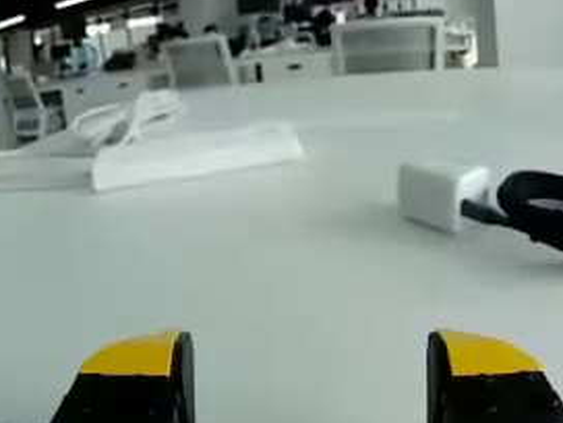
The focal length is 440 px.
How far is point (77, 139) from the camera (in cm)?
59.3
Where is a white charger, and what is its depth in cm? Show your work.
Position in the image: (431, 189)
Edge pixels: (438, 230), (445, 161)
Size in the image = √((445 - 438)² + (230 - 161)²) = 69 px
True size ≈ 4.2 cm
Distance from the camera = focal length · true size / size in the image = 440 · 4.2 / 69 = 26.8 cm
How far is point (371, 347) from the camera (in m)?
0.167
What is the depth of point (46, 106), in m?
2.927
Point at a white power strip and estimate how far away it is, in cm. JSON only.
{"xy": [197, 154], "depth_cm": 41.1}
